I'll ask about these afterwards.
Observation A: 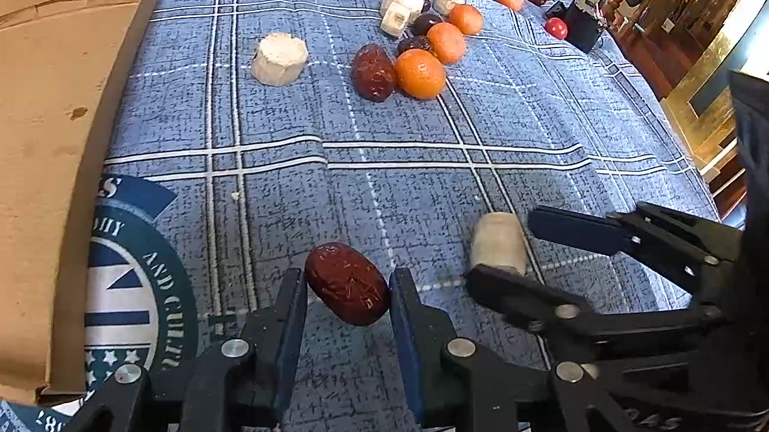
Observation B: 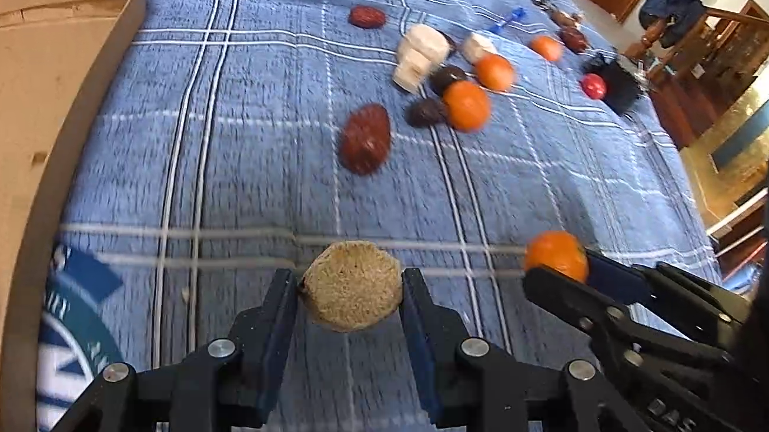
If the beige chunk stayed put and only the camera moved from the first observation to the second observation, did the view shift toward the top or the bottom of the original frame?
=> the top
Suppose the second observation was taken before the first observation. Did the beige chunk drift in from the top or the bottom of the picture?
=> the bottom
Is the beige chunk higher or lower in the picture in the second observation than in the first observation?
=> lower
